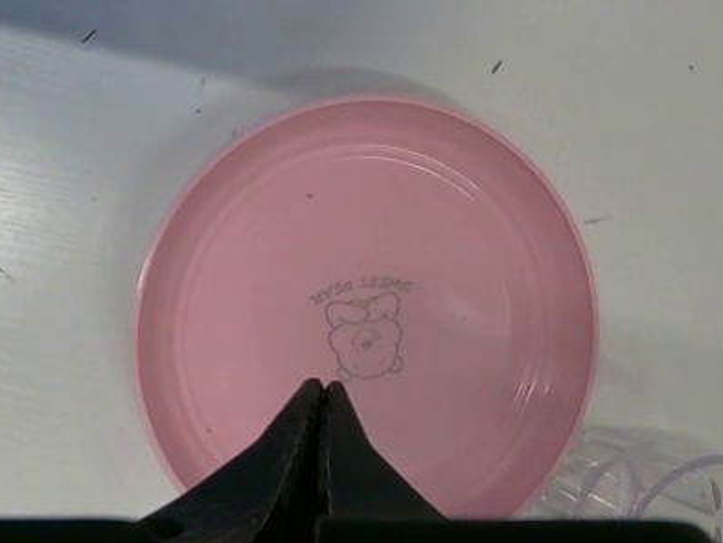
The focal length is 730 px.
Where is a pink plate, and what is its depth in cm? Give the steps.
Position in the image: (368, 243)
Edge pixels: (142, 276), (594, 324)
Size in the image = √((594 − 142)² + (324 − 276)²) = 455 px
Real size ≈ 19.4 cm
Distance from the camera = focal length × real size / size in the image = 730 × 19.4 / 455 = 31.1 cm
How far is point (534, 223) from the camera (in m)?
0.32
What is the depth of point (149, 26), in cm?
28.6
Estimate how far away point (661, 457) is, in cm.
36.2
